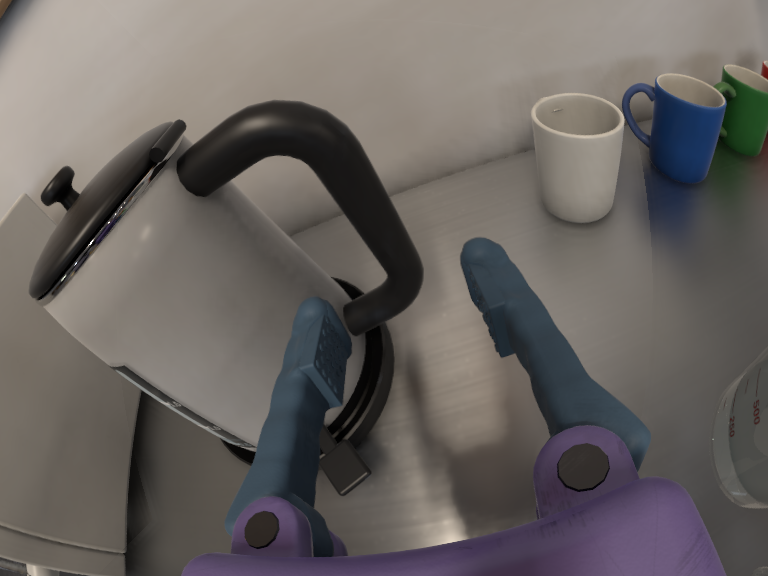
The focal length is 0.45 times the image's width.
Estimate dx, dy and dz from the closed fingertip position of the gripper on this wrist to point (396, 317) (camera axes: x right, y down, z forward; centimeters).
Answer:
(0.3, 2.0, 15.4)

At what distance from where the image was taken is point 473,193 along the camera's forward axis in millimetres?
344

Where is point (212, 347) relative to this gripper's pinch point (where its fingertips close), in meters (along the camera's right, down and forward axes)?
(-0.087, 0.023, 0.008)

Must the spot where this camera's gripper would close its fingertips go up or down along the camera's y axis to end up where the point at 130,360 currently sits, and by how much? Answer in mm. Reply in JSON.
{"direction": "down", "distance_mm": 29}

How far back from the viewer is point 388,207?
15.9cm

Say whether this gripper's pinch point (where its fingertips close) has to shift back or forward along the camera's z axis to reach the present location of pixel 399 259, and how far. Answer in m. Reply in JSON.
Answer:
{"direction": "forward", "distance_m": 0.045}

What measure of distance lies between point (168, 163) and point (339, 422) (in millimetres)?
190

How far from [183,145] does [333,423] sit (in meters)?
0.19

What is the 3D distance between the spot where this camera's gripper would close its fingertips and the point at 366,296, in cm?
8.9

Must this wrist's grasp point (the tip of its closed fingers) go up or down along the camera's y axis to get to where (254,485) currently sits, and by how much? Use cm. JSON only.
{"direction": "down", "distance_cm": 4.4}

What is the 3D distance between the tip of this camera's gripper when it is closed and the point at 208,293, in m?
0.08

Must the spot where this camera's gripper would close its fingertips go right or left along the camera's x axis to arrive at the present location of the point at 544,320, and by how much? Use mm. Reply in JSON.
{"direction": "right", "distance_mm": 35}

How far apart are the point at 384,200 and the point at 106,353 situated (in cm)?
15.3

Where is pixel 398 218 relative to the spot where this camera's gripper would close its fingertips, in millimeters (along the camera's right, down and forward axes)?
(0, -40, 33)

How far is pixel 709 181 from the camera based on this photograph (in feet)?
0.78

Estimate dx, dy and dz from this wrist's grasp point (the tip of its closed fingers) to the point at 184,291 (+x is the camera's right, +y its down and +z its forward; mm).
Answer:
(-91, -4, -8)

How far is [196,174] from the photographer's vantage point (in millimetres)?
122

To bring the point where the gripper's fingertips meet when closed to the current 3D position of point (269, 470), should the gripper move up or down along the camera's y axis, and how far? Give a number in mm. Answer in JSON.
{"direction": "down", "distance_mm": 40}

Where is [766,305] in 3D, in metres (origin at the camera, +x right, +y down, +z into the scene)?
(0.322, 0.015, 0.156)

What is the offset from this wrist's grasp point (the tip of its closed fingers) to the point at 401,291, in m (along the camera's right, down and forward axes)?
(0.003, -0.003, 0.067)
